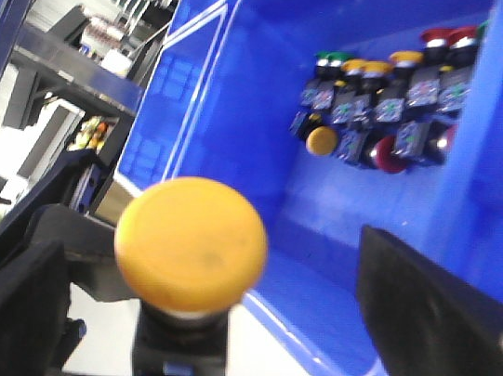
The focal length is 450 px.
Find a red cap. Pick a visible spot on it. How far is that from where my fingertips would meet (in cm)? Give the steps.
Where the fingertips would meet: at (211, 267), depth ≈ 11.7 cm
Red cap: at (388, 162), depth ≈ 43.9 cm
Forward = object depth - fingertip depth = 43.9 - 11.7 = 32.2 cm
Right of the fingertips ≈ 17.1 cm
Down from the fingertips ≈ -1.3 cm
Distance = √(forward² + right² + down²) = √(32.2² + 17.1² + (-1.3)²) = 36.5 cm
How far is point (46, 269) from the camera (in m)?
0.102
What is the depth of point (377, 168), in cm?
46.8
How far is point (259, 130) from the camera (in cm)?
63.9
